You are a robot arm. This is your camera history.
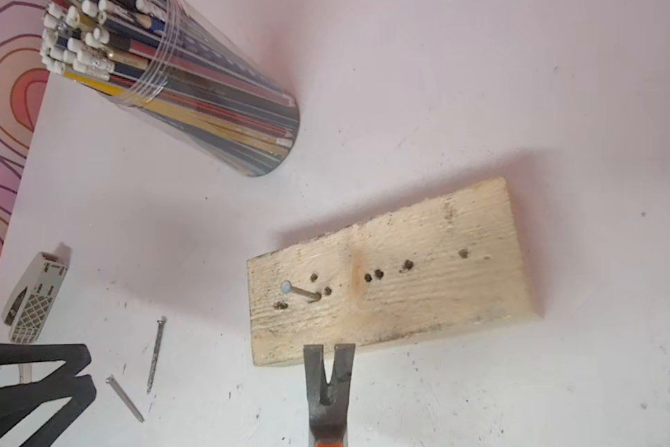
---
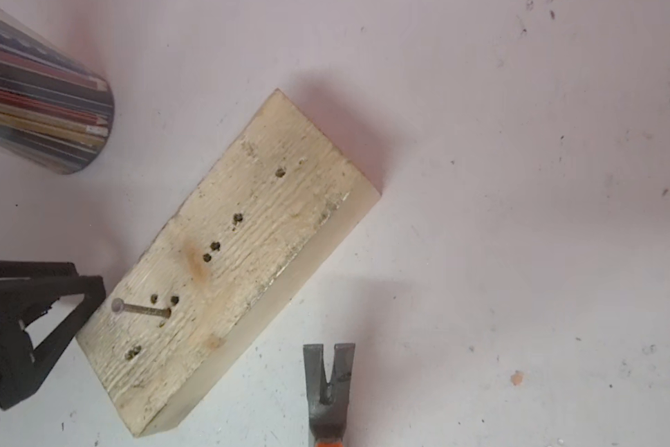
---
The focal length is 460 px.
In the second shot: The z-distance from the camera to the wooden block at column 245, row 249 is 27 centimetres.
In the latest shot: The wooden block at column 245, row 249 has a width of 9 centimetres.
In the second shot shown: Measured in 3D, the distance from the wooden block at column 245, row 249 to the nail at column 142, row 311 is 8 centimetres.
